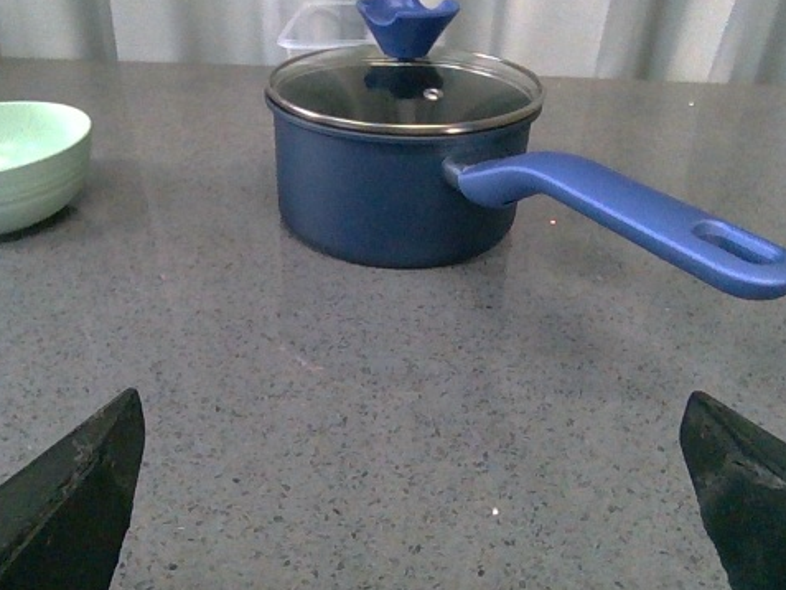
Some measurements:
fingertip distance (the dark navy saucepan) = 0.265 meters
fingertip distance (the long blue handle @ (747, 266)) = 0.169 meters
